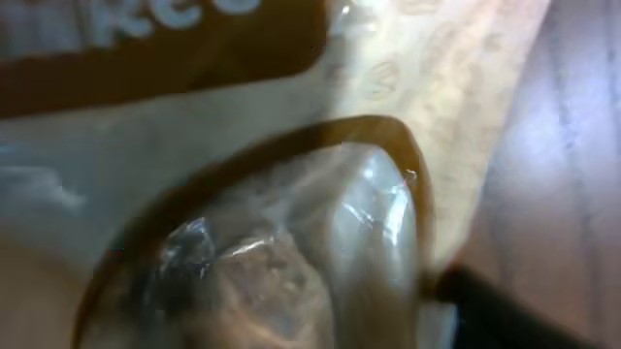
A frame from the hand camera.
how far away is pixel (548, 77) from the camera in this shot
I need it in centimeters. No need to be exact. The depth of pixel (548, 77) is 8 cm.
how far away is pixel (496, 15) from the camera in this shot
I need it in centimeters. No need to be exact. The depth of pixel (496, 15) is 8 cm.
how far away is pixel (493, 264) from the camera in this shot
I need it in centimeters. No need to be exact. The depth of pixel (493, 264) is 10 cm.
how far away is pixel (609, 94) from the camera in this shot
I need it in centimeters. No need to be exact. The depth of pixel (609, 94) is 8 cm.
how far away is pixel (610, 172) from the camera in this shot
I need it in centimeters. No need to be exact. The depth of pixel (610, 172) is 9 cm.
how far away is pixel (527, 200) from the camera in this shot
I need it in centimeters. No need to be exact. The depth of pixel (527, 200) is 9 cm.
